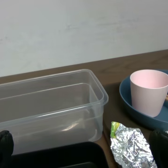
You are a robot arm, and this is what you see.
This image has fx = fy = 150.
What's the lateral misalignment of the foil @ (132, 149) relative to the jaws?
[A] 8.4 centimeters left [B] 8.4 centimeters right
[B] 8.4 centimeters right
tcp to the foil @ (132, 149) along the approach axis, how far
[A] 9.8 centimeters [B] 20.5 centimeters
[A] 9.8 centimeters
